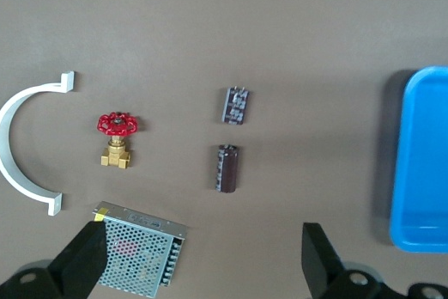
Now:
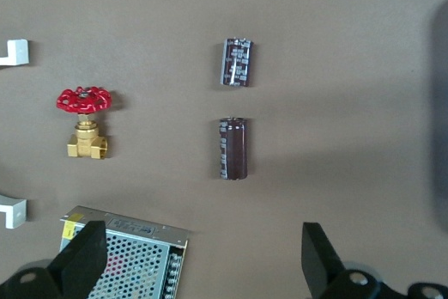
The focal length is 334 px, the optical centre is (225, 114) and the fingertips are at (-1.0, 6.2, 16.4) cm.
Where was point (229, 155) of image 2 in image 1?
[223, 174]
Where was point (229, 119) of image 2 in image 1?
[226, 147]
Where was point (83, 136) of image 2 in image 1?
[114, 151]
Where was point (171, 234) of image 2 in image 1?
[174, 228]
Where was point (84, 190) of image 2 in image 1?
[109, 190]
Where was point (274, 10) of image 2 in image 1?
[267, 67]
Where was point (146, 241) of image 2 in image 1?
[156, 233]
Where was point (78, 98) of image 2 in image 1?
[113, 123]
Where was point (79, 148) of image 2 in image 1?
[110, 159]
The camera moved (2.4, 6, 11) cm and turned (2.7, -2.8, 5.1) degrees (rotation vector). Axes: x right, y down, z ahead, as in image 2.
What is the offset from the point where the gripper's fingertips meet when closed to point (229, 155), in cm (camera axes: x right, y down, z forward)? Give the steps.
Same point in image 1: (223, 174)
Lens distortion: small
With the camera's turn undone = (223, 174) rotated by (-2.7, 2.8, -5.1) degrees = (245, 190)
Parallax in y = 190 - 155 = 35 px
Pixels from centre = 190 - 114 = 76 px
Depth = (focal length × move down - pixels from centre × move ahead) / parallax = (334 × 6 - 76 × 11) / 35 = (2004 - 836) / 35 = 1168 / 35 = 33.4 cm
Right of the camera = (x - centre x) × depth / focal length = (229 - 225) × 33.4 / 334 = 0.4 cm
Down from the camera = (y - centre y) × depth / focal length = (155 - 114) × 33.4 / 334 = 4.1 cm
From the fingertips = (right, down, depth) - fingertips = (0.4, 4.1, 33.4) - (-1.0, 6.2, 16.4) = (1.4, -2.1, 17.0) cm
Between the fingers? no
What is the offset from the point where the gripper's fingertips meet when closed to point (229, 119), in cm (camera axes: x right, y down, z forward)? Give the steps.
Same point in image 1: (226, 147)
Lens distortion: small
With the camera's turn undone = (226, 147) rotated by (-2.7, 2.8, -5.1) degrees = (246, 162)
Parallax in y = 162 - 119 = 43 px
Pixels from centre = 162 - 114 = 48 px
Depth = (focal length × move down - pixels from centre × move ahead) / parallax = (334 × 6 - 48 × 11) / 43 = (2004 - 528) / 43 = 1476 / 43 = 34.3 cm
Right of the camera = (x - centre x) × depth / focal length = (229 - 225) × 34.3 / 334 = 0.4 cm
Down from the camera = (y - centre y) × depth / focal length = (119 - 114) × 34.3 / 334 = 0.5 cm
From the fingertips = (right, down, depth) - fingertips = (0.4, 0.5, 34.3) - (-1.0, 6.2, 16.4) = (1.4, -5.7, 17.9) cm
Between the fingers? no
